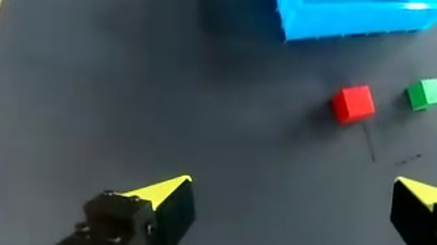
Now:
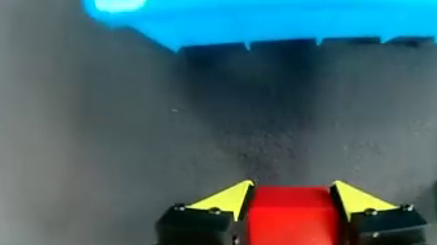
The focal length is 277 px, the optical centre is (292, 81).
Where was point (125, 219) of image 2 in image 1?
[265, 130]
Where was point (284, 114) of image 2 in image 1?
[335, 64]
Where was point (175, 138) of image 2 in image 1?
[290, 79]
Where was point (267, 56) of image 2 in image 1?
[322, 42]
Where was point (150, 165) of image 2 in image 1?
[279, 95]
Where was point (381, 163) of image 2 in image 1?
[377, 81]
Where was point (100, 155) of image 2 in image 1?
[247, 95]
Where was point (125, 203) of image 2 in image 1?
[265, 120]
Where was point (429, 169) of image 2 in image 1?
[398, 84]
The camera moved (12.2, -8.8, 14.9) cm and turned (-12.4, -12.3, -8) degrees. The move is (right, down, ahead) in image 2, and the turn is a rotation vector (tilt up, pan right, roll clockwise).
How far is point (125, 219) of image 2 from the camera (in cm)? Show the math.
In image 1: (265, 130)
Lens distortion: too large to triangulate
Depth: about 11.9 cm
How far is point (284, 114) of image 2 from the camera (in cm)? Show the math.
In image 1: (335, 64)
Lens distortion: small
Without the rotation = (335, 64) rotated by (12.4, 12.3, 8) degrees = (409, 10)
Shift in x = 409 - 284 = 125 px
Pixels from centre = 409 - 292 = 117 px
Depth = (focal length * move right - pixels from centre * move ahead) / shift = (277 * 12.2 - 117 * 14.9) / 125 = (3379.4 - 1743.3) / 125 = 1636.1 / 125 = 13.1 cm
